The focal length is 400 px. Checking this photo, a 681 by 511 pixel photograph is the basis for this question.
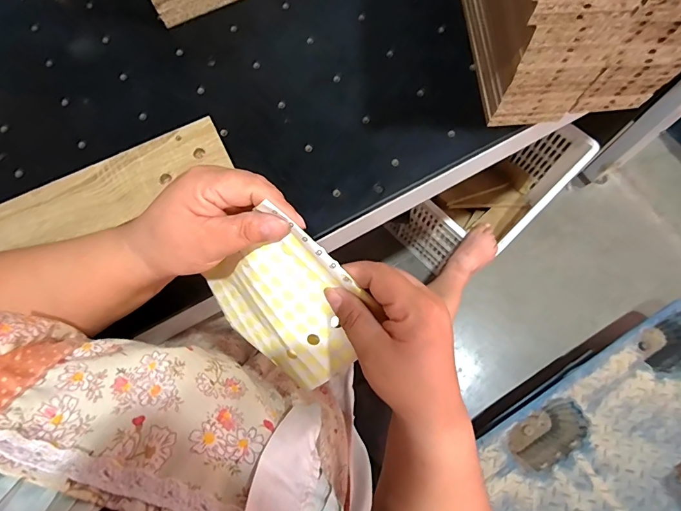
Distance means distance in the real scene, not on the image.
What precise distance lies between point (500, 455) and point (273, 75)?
1038mm

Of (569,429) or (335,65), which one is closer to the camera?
(335,65)

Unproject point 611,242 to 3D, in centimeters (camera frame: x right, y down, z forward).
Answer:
(90.1, -4.2, 133.5)

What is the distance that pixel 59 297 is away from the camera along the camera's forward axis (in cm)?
27.3

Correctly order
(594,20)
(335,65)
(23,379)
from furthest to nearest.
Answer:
(335,65) → (594,20) → (23,379)

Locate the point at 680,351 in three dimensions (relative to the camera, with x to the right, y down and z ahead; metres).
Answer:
(0.961, 0.271, 1.135)

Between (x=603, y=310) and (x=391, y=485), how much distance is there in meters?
1.26

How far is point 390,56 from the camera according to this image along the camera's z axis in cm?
54.3

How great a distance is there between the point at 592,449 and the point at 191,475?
114.3cm

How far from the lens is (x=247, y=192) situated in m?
0.25

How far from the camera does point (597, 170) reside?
1.32 meters

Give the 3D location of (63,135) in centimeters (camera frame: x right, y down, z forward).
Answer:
(-35.8, -15.5, 52.0)

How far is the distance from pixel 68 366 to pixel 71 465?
0.208 feet

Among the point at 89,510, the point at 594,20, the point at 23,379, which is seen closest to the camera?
the point at 89,510

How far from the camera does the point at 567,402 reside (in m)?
1.07

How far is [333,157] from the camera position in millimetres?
498

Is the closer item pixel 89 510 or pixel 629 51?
pixel 89 510

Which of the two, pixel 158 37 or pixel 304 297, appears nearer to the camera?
pixel 304 297

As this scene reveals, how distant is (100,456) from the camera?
0.21 m

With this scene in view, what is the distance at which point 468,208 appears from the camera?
4.060 ft

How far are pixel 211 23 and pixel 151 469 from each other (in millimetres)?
584

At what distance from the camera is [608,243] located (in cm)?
133.8

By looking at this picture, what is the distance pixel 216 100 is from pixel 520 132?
0.40 m
